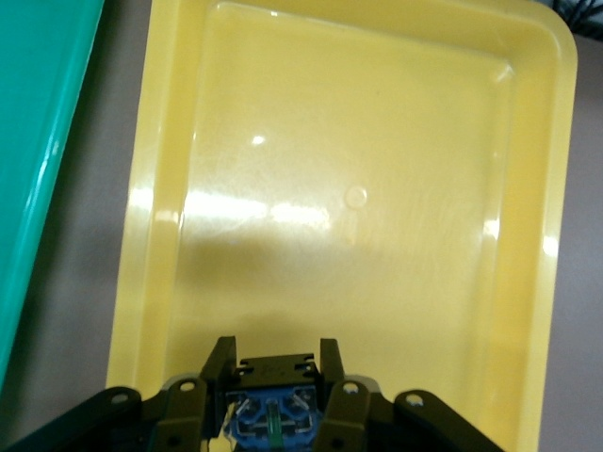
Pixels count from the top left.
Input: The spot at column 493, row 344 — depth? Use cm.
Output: About 25.5 cm.
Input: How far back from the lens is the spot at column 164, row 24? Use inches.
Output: Maybe 7.6 in.
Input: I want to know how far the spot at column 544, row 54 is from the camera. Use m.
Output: About 0.240 m.
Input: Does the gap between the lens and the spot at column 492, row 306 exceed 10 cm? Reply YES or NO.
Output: YES
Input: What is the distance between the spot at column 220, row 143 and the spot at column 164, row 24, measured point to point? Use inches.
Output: It's about 2.7 in.
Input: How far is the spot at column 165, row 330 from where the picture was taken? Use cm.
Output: Depth: 21.5 cm.
